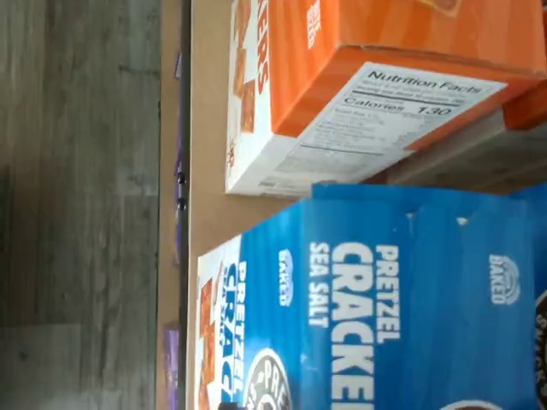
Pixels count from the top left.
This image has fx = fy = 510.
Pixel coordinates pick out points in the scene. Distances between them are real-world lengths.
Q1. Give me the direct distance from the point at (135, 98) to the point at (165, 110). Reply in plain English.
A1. roughly 102 millimetres

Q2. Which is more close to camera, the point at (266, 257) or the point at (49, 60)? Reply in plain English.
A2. The nearer one is the point at (266, 257).

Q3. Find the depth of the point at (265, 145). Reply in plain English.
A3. It's about 238 millimetres away.

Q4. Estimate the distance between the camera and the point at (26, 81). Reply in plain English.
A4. I'd estimate 1027 millimetres.

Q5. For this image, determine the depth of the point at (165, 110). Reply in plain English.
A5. About 1019 millimetres from the camera.

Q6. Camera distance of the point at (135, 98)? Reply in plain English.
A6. 1078 millimetres from the camera.

